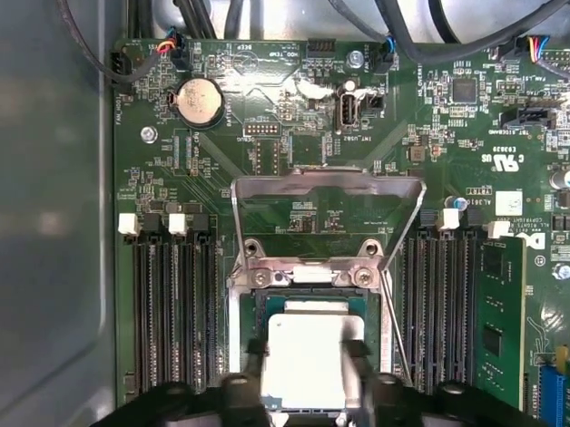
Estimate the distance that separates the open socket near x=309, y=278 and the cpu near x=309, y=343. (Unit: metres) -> 0.028
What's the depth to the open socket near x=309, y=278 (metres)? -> 0.163
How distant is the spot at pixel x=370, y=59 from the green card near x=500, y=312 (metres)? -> 0.126
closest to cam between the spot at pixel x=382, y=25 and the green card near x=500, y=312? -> green card near x=500, y=312
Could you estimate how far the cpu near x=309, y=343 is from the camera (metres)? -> 0.154
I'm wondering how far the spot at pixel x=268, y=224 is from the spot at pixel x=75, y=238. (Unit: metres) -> 0.080
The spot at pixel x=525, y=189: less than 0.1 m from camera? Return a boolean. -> false
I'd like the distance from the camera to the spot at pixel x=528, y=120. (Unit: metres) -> 0.165
